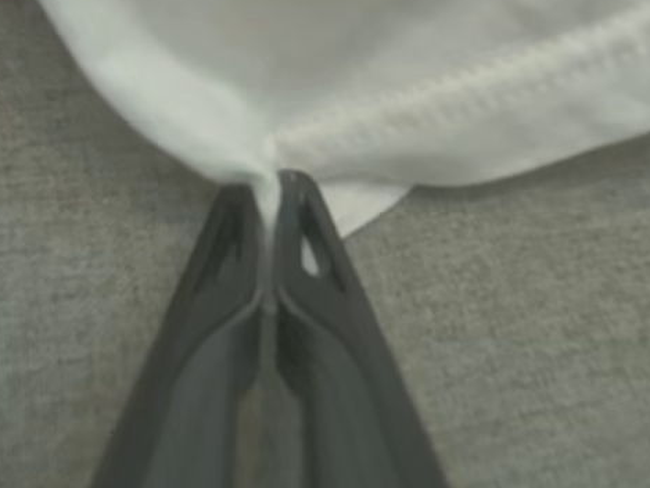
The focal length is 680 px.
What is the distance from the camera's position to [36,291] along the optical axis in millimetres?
88

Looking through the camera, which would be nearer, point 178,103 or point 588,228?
point 178,103

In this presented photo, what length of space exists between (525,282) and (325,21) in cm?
5.0

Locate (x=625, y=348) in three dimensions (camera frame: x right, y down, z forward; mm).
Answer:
(44, 15, 108)

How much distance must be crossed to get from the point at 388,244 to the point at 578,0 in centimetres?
4.2

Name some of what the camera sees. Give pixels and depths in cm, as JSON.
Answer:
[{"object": "white hem", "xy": [550, 67], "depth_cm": 9.0}]

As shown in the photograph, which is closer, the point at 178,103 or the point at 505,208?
the point at 178,103

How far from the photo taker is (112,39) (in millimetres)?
79

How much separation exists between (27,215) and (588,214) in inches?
3.38

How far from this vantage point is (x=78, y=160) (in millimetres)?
95

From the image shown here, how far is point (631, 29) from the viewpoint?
0.09m

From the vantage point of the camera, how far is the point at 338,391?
7.0 cm

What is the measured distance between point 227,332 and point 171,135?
0.03 m

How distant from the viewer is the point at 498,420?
100 millimetres

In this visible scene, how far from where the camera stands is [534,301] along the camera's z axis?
0.11 m

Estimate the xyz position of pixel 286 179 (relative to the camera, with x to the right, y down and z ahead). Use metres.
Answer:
(-0.005, -0.009, 0.092)

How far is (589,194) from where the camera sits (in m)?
0.11
